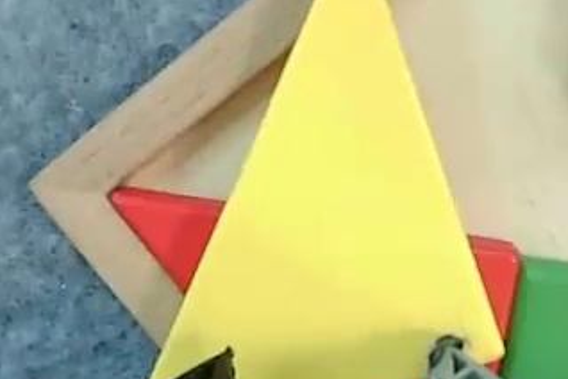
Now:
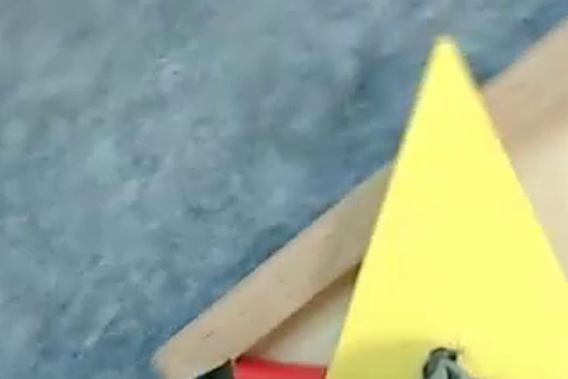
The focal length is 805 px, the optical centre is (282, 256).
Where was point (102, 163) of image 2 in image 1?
out of view
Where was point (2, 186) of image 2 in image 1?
out of view
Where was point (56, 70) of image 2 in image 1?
out of view
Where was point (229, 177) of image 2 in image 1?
out of view
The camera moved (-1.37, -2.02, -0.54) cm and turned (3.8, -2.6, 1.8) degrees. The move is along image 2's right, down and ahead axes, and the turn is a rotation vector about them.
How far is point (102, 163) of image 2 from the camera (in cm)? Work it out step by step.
Match in image 1: out of view, so can't triangulate
Estimated depth ≈ 14.5 cm
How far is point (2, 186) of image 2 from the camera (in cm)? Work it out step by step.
Match in image 1: out of view, so can't triangulate
Estimated depth ≈ 14.8 cm
